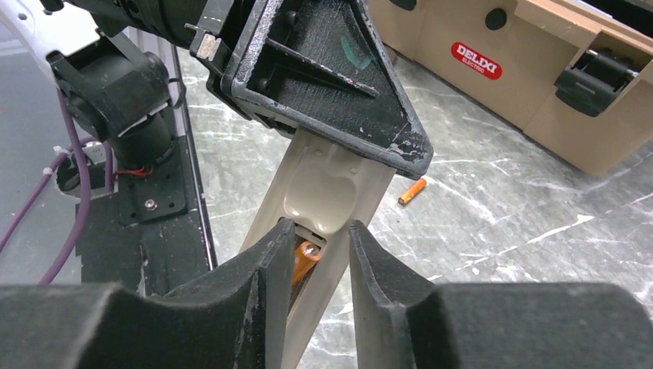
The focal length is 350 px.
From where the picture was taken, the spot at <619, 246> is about 0.39 m away.
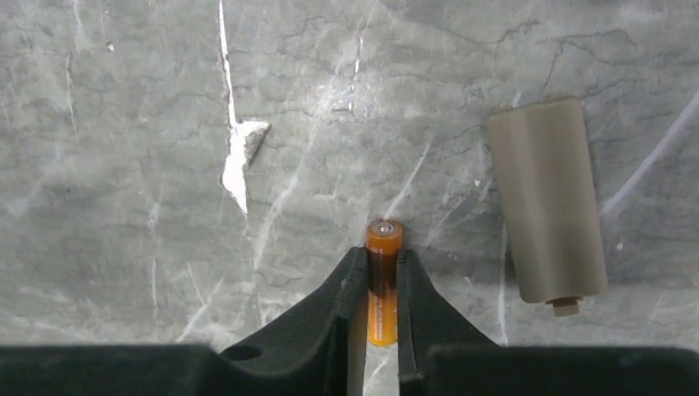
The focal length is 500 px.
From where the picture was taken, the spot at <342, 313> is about 0.09 m away.
